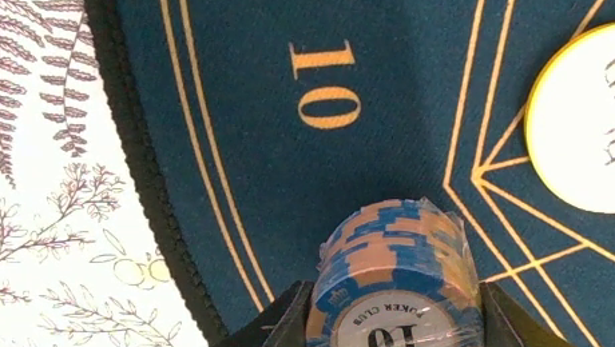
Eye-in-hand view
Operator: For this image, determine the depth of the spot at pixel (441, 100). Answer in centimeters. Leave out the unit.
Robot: 14.8
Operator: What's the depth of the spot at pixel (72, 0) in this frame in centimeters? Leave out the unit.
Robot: 15.8
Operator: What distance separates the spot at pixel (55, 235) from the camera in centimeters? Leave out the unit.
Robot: 18.5
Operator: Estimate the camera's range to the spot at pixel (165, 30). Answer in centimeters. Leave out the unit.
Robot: 15.4
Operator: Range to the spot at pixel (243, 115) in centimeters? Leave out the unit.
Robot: 15.8
